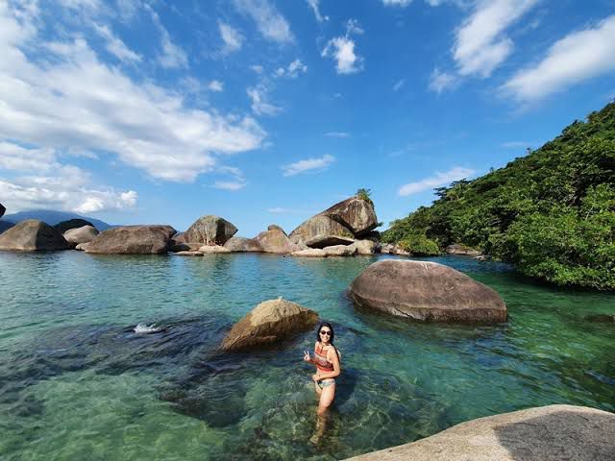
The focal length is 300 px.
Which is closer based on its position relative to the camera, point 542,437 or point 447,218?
point 542,437

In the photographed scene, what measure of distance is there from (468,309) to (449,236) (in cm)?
4391

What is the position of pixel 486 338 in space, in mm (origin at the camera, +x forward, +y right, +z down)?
(8492, 5146, 3104)

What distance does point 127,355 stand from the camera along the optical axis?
277 inches

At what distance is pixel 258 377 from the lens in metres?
6.11

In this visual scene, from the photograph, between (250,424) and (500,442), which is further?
(250,424)

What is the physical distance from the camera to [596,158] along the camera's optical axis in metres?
18.4

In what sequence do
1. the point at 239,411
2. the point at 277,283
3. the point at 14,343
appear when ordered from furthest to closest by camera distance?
the point at 277,283 > the point at 14,343 > the point at 239,411

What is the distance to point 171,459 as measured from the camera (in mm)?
3941

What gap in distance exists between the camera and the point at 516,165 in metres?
55.9

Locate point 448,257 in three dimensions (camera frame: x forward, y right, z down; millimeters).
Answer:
(38938, 18536, 3606)

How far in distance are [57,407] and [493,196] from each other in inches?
2094

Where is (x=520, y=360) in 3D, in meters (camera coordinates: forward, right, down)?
(7.09, 5.11, 3.12)

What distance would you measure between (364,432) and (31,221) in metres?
45.2

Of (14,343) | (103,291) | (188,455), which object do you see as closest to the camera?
(188,455)

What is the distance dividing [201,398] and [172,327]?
4.41 meters

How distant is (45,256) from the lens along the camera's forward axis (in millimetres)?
26844

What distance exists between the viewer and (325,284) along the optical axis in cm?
1716

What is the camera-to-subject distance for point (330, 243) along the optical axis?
138 feet

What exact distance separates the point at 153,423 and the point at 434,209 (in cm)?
5867

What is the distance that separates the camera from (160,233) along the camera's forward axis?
34.0 meters

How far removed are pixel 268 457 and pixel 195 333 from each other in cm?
550

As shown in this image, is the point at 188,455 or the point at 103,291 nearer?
the point at 188,455
